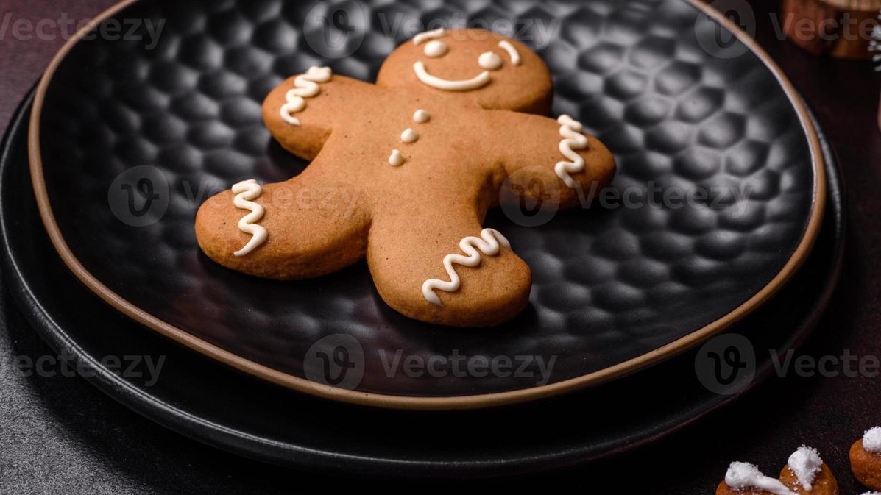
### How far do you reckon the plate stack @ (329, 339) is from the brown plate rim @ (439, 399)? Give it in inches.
2.0

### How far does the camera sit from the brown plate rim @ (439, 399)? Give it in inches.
16.5

